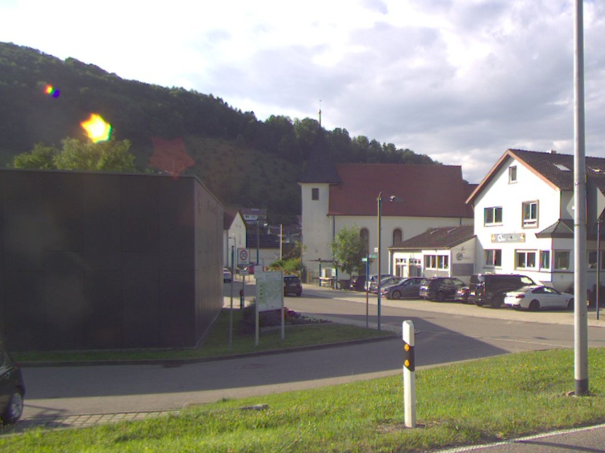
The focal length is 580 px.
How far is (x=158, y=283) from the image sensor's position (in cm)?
2048

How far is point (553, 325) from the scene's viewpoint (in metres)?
19.9

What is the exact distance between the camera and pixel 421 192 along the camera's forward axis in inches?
2711

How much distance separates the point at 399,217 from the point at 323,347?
51.5 m

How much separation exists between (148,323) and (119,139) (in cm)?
4361

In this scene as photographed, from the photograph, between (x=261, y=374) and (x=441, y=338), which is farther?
(x=441, y=338)

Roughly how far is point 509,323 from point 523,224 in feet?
59.1

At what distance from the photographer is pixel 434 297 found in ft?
125

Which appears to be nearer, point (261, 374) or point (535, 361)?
point (535, 361)

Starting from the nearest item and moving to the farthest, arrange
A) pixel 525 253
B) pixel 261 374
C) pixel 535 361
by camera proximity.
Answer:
pixel 535 361, pixel 261 374, pixel 525 253

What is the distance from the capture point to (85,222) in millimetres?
20343

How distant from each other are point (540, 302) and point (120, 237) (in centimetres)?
2222

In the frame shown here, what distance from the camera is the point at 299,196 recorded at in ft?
235

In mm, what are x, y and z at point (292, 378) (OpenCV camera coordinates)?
(-221, 3327, 13178)

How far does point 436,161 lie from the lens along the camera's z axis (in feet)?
235

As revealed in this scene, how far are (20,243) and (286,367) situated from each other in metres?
10.5

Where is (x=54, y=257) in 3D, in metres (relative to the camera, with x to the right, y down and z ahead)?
(-7.87, 1.02, 20.30)

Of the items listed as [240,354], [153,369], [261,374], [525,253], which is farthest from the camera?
[525,253]

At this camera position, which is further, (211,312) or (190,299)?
(211,312)

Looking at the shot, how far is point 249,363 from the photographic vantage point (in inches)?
624

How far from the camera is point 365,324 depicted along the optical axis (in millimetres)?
20764

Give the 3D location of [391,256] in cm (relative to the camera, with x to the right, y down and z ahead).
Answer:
(855, 272, 5444)

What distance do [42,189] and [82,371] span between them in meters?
7.14
